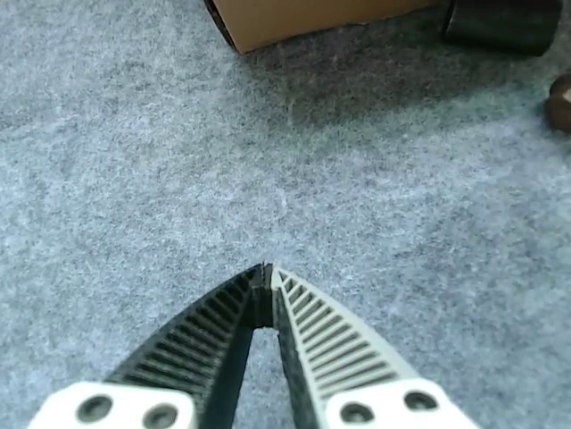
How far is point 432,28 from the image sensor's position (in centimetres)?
14.3

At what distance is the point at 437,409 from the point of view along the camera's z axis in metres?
0.07

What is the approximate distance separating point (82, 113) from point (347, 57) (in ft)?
0.33

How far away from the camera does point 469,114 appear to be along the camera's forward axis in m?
0.14

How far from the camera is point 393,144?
13.8 cm

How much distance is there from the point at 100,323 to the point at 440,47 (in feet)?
0.50

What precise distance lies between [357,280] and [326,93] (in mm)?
66

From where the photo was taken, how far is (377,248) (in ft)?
0.43

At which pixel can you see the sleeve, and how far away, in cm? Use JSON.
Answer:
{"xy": [500, 22], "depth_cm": 13.3}

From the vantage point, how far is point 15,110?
0.16 m

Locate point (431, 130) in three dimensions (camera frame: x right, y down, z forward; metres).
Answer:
(0.051, -0.027, 0.137)

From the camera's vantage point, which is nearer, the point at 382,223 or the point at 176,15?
the point at 382,223

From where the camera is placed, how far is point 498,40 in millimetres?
135

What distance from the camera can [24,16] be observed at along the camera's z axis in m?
0.17

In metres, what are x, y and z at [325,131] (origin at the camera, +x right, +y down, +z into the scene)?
(0.016, -0.027, 0.141)

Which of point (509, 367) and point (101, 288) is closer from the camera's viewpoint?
point (509, 367)

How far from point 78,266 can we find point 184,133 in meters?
0.06
